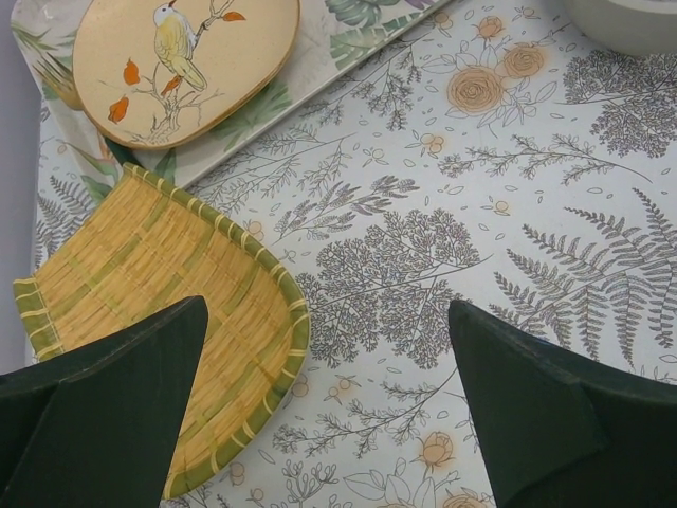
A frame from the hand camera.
Operator: Estimate depth: point 245,221. Give it in cm. Round it. Tell me briefly.
Robot: 31 centimetres.
Operator: Give an estimate of the distance between point 245,221 and point 637,485. Give it in cm. Round it. Tell me briefly.
Robot: My estimate is 28 centimetres.
Operator: Tell me how far into the scene point 50,466 sits, measured from the camera. Give it in cm. Round it. Tell me briefly.
Robot: Somewhere near 7 centimetres.
Operator: Checking: how far is point 627,116 from point 50,466, in cm? Round it. Tell me briefly.
Robot: It comes to 35 centimetres.
